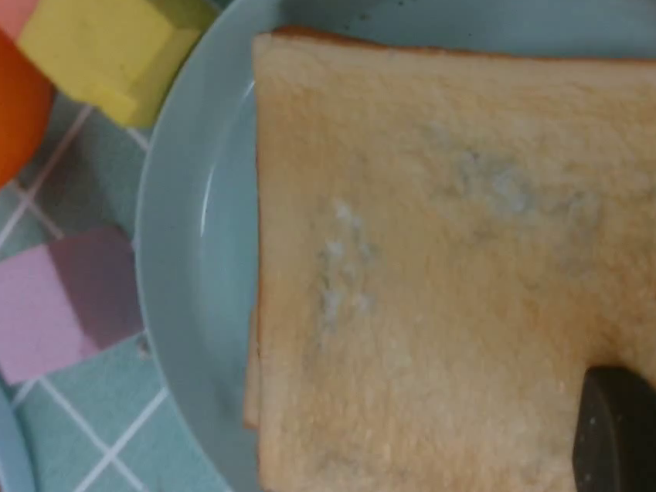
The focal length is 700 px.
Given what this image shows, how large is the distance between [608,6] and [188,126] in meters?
0.13

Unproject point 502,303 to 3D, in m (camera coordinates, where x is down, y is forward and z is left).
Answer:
(0.011, 0.128, -0.033)

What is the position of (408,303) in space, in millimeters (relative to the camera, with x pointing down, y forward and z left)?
(12, 139, -16)

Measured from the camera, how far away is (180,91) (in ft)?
0.71

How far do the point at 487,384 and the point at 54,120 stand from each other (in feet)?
0.63

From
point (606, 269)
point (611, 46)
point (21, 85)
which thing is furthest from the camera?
point (21, 85)

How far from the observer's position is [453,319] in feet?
0.44

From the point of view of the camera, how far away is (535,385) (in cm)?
12.7

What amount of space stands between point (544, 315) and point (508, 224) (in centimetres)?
1.8

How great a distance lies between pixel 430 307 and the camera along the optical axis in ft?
0.45

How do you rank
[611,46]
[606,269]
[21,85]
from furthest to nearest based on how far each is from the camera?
1. [21,85]
2. [611,46]
3. [606,269]

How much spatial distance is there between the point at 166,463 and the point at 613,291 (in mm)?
196

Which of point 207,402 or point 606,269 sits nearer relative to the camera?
point 606,269

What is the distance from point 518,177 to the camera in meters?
0.12

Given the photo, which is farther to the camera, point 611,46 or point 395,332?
point 611,46

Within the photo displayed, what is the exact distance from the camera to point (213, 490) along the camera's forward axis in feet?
0.84

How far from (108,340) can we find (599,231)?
0.16 m

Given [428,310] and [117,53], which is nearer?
[428,310]

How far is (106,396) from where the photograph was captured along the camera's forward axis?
10.53 inches

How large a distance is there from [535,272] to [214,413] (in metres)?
0.14

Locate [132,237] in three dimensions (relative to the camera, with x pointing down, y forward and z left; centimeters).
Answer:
(-0.3, 24.8, 6.7)

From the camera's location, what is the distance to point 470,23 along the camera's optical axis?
19.4cm

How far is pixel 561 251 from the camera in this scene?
0.12 meters
